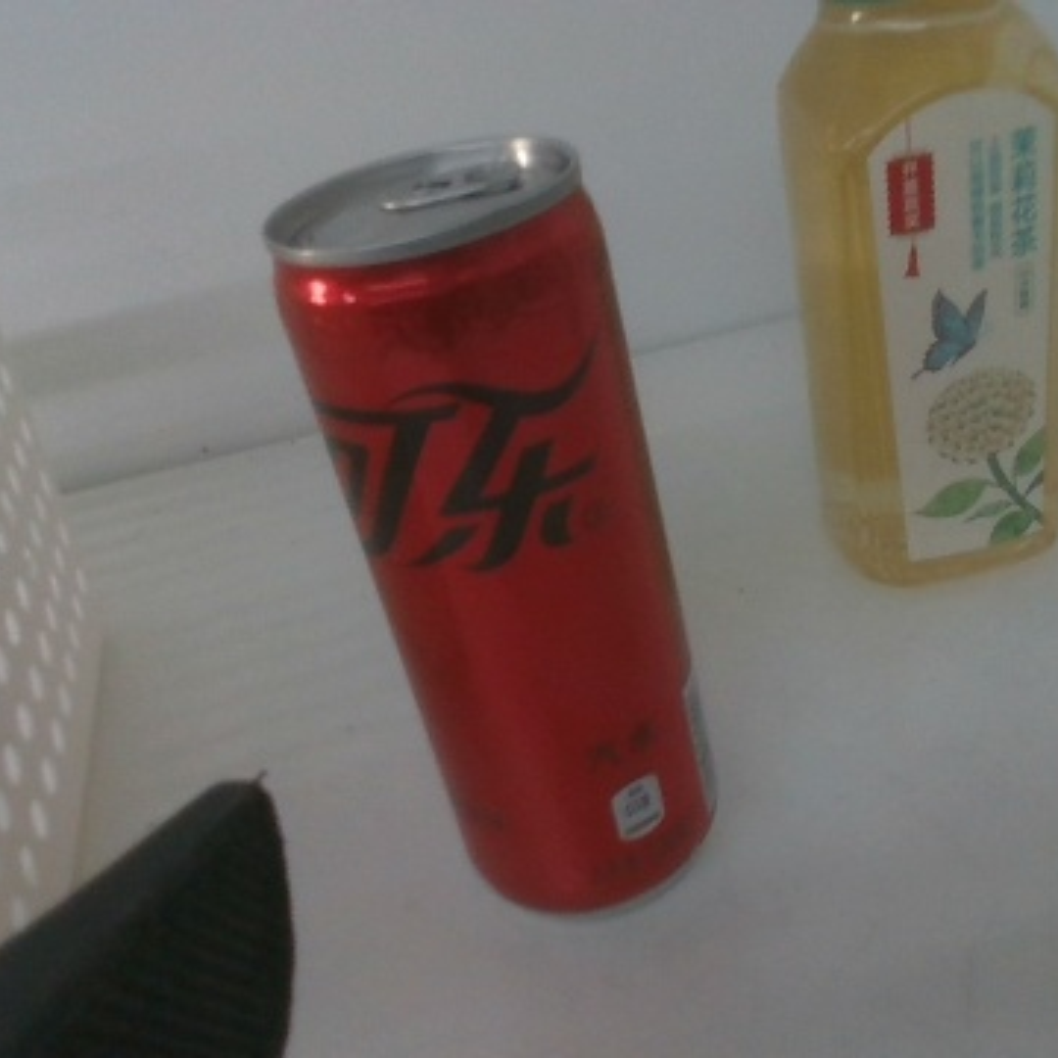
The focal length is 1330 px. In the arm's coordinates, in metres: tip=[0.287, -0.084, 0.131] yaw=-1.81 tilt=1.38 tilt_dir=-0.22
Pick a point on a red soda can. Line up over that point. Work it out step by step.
Red soda can: pixel (445, 265)
Spot straight below the gripper: below the image
Offset right in the image ~ -0.030 m
Offset up in the image ~ 0.102 m
Image right, in the arm's axes = (cos(yaw), sin(yaw)) = (cos(-1.81), sin(-1.81)) = (-0.237, -0.972)
Image up, in the arm's axes = (-sin(yaw), cos(yaw)) = (0.972, -0.237)
Move = offset right * image right + offset up * image up = -0.030 * (-0.237, -0.972) + 0.102 * (0.972, -0.237) = (0.106, 0.005) m
Target = tip + move = (0.287, -0.084) + (0.106, 0.005) = (0.393, -0.079) m
Length of the move = sqrt(0.106**2 + 0.005**2) = 0.106 m
Lined up before the move (within 0.02 m)? 0.106 >= 0.02, so no
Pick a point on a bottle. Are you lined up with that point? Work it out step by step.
Bottle: pixel (921, 83)
Spot straight below the gripper: below the image
Offset right in the image ~ 0.059 m
Offset up in the image ~ 0.208 m
Image right, in the arm's axes = (cos(yaw), sin(yaw)) = (cos(-1.81), sin(-1.81)) = (-0.237, -0.972)
Image up, in the arm's axes = (-sin(yaw), cos(yaw)) = (0.972, -0.237)
Move = offset right * image right + offset up * image up = 0.059 * (-0.237, -0.972) + 0.208 * (0.972, -0.237) = (0.188, -0.107) m
Target = tip + move = (0.287, -0.084) + (0.188, -0.107) = (0.475, -0.191) m
Length of the move = sqrt(0.188**2 + (-0.107)**2) = 0.216 m
Lined up (within 0.02 m)? 0.216 >= 0.02, so no
